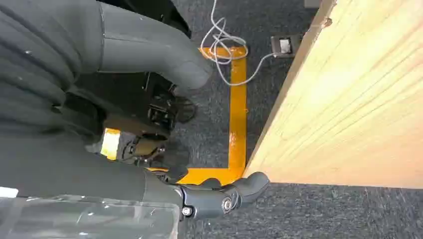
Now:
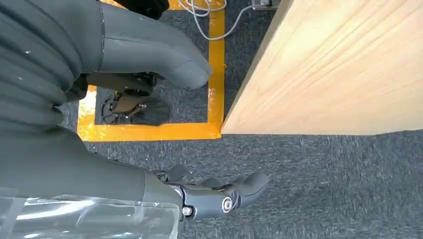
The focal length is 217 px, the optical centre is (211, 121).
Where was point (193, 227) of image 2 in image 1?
out of view
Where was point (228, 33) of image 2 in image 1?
[249, 79]
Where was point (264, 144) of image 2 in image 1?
[291, 194]
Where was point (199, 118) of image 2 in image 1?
[219, 163]
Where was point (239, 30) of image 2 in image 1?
[260, 76]
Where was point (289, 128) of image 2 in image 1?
[319, 178]
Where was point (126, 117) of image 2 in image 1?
[145, 160]
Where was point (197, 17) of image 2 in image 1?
[220, 65]
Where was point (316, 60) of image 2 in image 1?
[348, 102]
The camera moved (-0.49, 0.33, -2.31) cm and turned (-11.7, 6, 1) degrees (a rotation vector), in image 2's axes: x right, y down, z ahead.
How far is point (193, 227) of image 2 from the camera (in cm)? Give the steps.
Match in image 1: out of view, so can't triangulate
Depth ≈ 74.6 cm
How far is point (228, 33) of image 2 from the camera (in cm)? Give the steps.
Match in image 1: (249, 79)
Lens distortion: small
With the camera's turn undone = (249, 79) rotated by (11.7, -6, -1) degrees = (226, 31)
Shift in x = 226 − 228 = -2 px, too small to triangulate
Depth ≈ 87.2 cm
